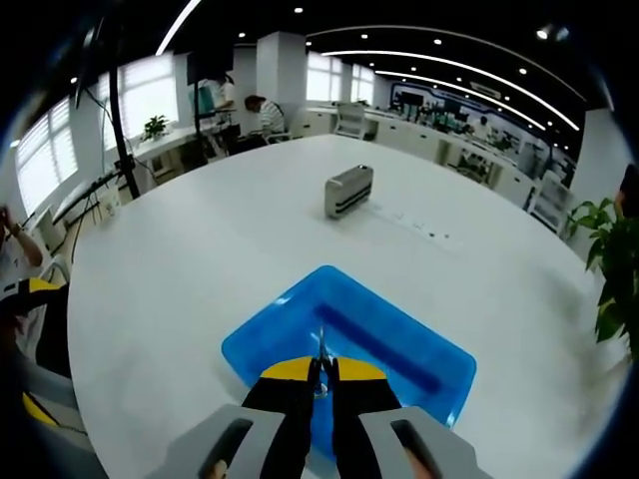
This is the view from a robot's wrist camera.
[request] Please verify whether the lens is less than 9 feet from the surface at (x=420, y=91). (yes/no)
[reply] No
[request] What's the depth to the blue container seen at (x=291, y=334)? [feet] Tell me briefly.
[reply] Roughly 0.6 feet from the viewpoint.
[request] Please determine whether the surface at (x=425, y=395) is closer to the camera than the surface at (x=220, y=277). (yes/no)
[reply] Yes
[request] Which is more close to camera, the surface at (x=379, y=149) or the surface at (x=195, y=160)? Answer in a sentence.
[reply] It looks like the surface at (x=379, y=149) is nearer.
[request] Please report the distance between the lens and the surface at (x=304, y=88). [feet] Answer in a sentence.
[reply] The depth is 11.4 feet.
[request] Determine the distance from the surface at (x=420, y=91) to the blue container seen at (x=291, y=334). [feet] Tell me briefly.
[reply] 20.2 feet or so.
